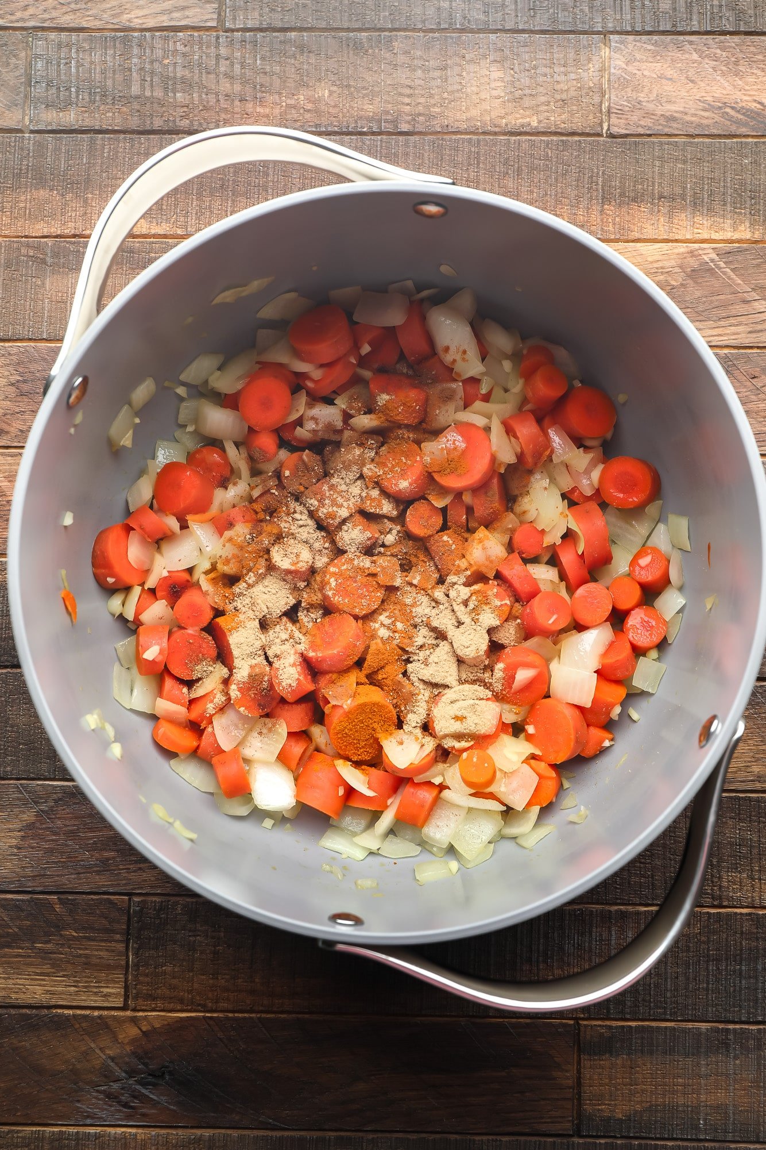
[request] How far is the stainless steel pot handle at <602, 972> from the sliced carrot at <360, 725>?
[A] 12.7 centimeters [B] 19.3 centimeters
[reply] [A] 12.7 centimeters
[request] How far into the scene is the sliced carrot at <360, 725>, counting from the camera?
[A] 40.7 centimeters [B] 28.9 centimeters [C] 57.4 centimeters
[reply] [A] 40.7 centimeters
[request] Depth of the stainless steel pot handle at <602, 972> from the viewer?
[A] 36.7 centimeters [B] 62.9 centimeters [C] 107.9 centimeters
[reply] [A] 36.7 centimeters
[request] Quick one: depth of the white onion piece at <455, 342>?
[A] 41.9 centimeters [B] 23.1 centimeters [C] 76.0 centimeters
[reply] [A] 41.9 centimeters
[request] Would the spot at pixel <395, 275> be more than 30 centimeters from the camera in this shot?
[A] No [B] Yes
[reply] [B] Yes
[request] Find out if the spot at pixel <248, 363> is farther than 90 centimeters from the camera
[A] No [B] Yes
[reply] [A] No
